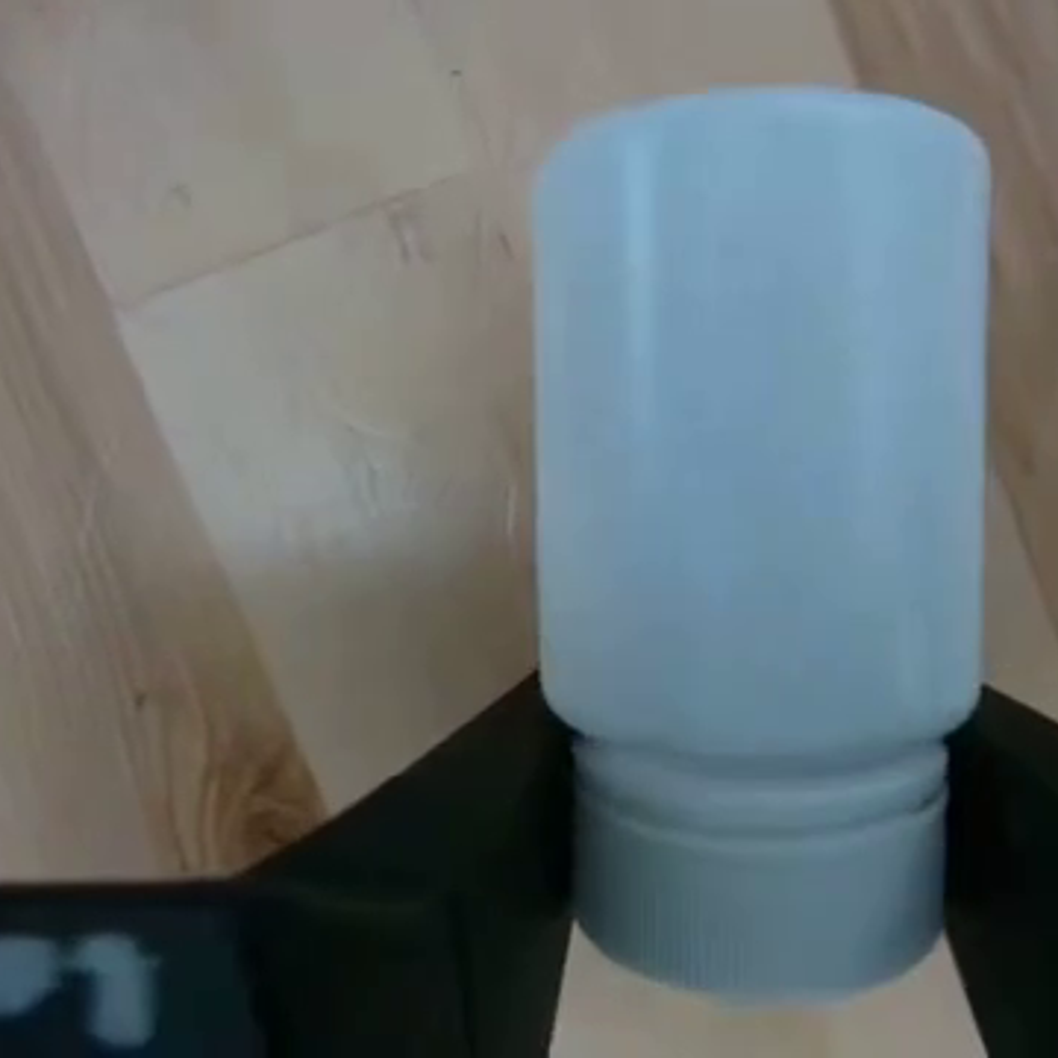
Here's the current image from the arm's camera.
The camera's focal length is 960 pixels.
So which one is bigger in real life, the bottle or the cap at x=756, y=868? The bottle.
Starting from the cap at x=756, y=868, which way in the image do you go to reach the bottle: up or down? Up.
